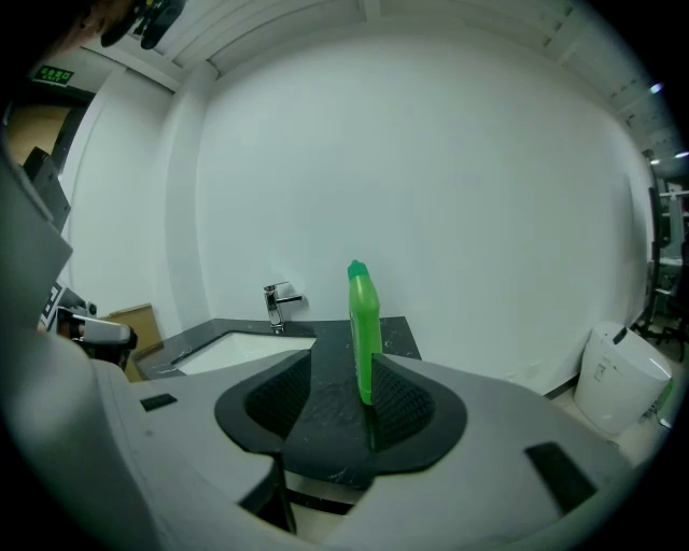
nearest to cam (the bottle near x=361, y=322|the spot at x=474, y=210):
the bottle near x=361, y=322
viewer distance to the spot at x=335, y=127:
20.5in
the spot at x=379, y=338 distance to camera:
8.6in
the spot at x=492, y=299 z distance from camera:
19.2in
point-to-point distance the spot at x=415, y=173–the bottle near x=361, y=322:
21.9in
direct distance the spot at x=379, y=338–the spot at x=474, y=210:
22.9in
